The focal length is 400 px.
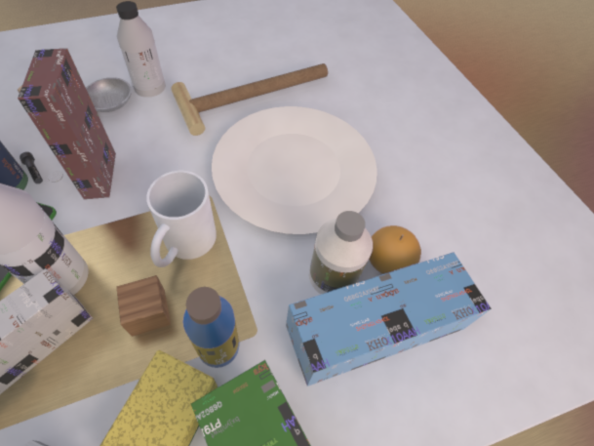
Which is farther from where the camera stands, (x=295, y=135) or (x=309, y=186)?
(x=295, y=135)

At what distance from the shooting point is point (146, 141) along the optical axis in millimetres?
621

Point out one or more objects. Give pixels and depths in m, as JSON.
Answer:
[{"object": "plate", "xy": [293, 169], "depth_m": 0.605}, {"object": "sponge", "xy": [155, 425], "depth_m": 0.382}, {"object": "bottle", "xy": [339, 253], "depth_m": 0.423}]

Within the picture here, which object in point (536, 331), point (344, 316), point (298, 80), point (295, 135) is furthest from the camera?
point (298, 80)

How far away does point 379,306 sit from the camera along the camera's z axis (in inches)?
16.84

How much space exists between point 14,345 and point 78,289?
0.104 meters

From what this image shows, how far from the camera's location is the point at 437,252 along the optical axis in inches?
21.70

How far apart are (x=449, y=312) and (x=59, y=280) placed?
1.421ft

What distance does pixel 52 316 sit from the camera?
0.406m

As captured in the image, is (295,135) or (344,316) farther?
(295,135)

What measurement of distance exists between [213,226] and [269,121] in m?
0.230

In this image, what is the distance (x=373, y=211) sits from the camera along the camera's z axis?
0.579 metres

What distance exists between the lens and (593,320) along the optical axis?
517 millimetres

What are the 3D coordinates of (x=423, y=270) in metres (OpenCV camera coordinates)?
(0.140, 0.052, 0.454)

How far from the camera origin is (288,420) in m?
0.279

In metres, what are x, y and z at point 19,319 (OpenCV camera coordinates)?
(-0.273, 0.095, 0.379)

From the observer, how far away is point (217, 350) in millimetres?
394

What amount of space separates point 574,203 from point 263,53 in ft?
1.906
